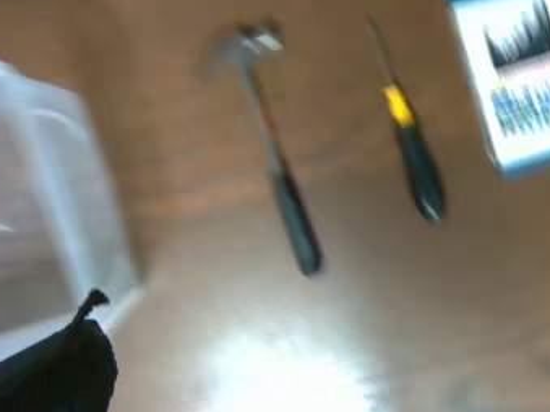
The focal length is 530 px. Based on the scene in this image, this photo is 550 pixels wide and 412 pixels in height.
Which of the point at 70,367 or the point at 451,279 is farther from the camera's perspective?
the point at 451,279

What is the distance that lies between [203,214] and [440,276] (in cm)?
18.4

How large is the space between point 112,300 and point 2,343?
107 millimetres

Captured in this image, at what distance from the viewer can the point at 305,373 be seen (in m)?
0.413

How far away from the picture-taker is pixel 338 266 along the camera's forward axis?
15.70 inches

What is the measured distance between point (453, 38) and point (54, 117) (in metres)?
0.297

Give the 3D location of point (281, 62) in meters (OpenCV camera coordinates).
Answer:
(0.006, -0.105, 0.383)

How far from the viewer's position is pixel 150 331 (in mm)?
424

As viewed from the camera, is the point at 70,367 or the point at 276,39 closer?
the point at 70,367

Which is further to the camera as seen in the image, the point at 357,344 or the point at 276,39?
the point at 357,344

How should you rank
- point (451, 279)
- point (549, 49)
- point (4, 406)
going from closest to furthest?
point (4, 406) → point (549, 49) → point (451, 279)

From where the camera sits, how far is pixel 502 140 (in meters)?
0.349

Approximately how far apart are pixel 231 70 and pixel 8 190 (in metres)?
0.186

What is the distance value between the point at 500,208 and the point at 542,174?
0.041 meters

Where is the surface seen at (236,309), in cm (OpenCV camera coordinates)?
(-2.7, 7.7, 41.3)

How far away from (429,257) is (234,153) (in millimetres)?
165

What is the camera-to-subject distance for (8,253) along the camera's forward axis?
427mm

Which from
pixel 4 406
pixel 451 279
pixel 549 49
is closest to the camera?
pixel 4 406

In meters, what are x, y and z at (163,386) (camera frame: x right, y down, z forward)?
(-0.083, 0.137, 0.428)

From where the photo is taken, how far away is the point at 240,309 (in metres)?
0.413

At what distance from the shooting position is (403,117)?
1.199 ft

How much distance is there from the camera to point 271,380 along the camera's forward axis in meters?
0.418

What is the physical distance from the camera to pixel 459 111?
37.1 cm
